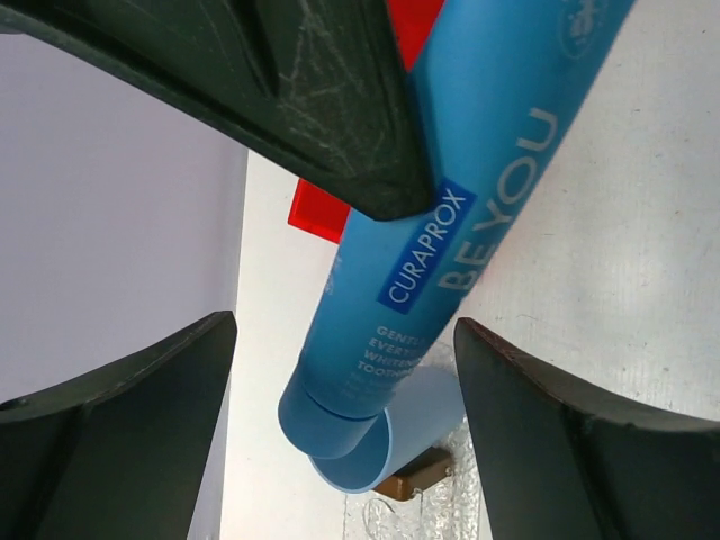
Estimate the extra distance from the camera to the surface at [623, 314] compared with the surface at [235, 131]. Give it in centimeters. Answer in a sentence. My estimate is 23.5 centimeters.
how far apart the surface at [277, 503] and the surface at [420, 91]
Give it in centimeters. Tell me briefly. Around 57.4 centimeters.
Find the distance between the surface at [495, 306] and the camera. Give it in centimeters. Tell me briefly. Close to 37.8 centimeters.
Find the depth of the surface at [106, 230]. Give it in centimeters. Tell me briefly. 52.7 centimeters or so.
What depth does the camera see the surface at [277, 503] at, in centimeters? Tell me briefly. About 54.5 centimeters from the camera.
How much distance separates the camera from the surface at [420, 91], in centimeters? Tell me briefly. Maybe 7.9 centimeters.
